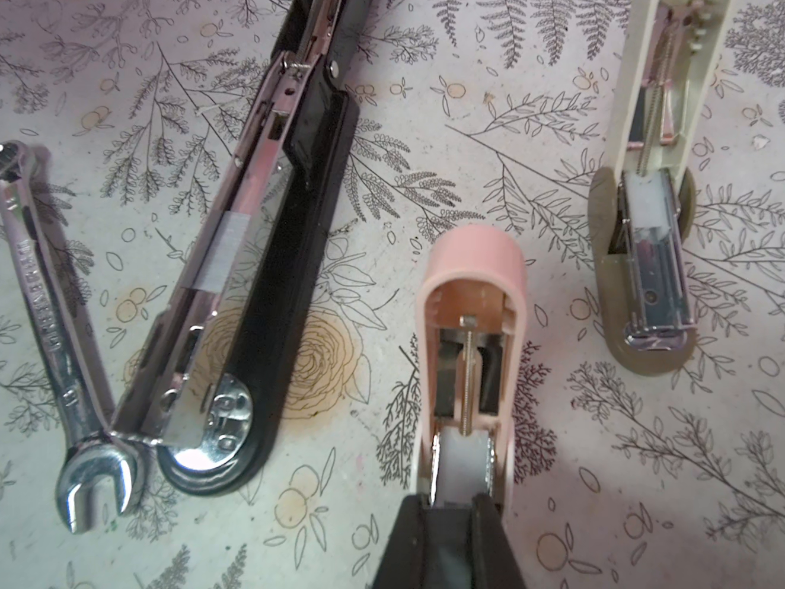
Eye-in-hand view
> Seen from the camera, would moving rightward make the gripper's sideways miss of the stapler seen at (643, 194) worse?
no
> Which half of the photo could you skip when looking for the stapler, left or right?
left
